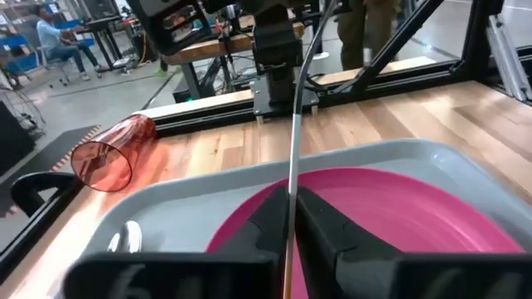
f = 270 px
Can you tell how far the red-orange cup is from the camera, in cm? Round it. Say it as you would aloud.

Forty-two centimetres.

